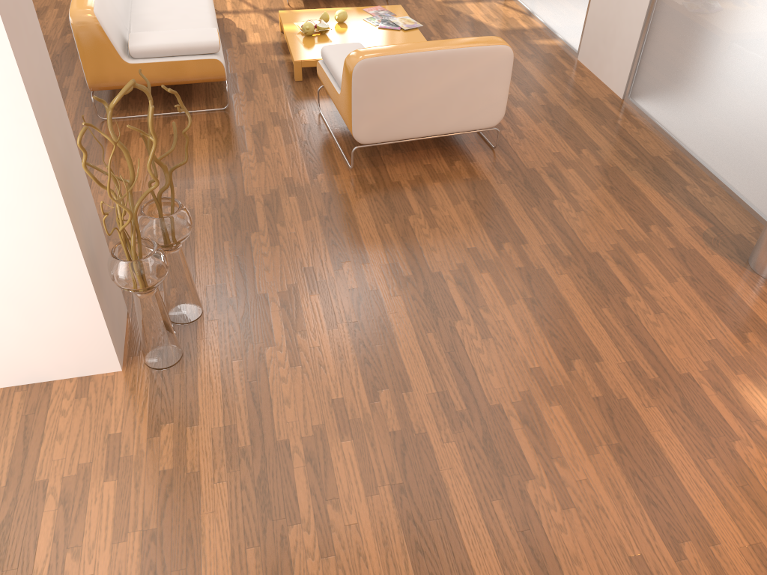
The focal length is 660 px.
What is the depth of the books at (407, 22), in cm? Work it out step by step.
Opposite edges: (388, 19), (422, 25)
True size ≈ 27.0 cm
Size in the image = sqrt((422 - 388)^2 + (25 - 19)^2) = 35 px
Distance from the camera = focal length * true size / size in the image = 660 * 27.0 / 35 = 509.1 cm
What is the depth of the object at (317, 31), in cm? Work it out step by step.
Opposite edges: (297, 27), (330, 26)
True size ≈ 24.2 cm
Size in the image = sqrt((330 - 297)^2 + (27 - 26)^2) = 33 px
Distance from the camera = focal length * true size / size in the image = 660 * 24.2 / 33 = 484.0 cm
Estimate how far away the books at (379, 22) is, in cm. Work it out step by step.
Opposite edges: (363, 18), (400, 30)
True size ≈ 29.9 cm
Size in the image = sqrt((400 - 363)^2 + (30 - 18)^2) = 39 px
Distance from the camera = focal length * true size / size in the image = 660 * 29.9 / 39 = 506.0 cm
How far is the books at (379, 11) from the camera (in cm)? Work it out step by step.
Opposite edges: (363, 10), (395, 14)
True size ≈ 25.8 cm
Size in the image = sqrt((395 - 363)^2 + (14 - 10)^2) = 32 px
Distance from the camera = focal length * true size / size in the image = 660 * 25.8 / 32 = 532.1 cm
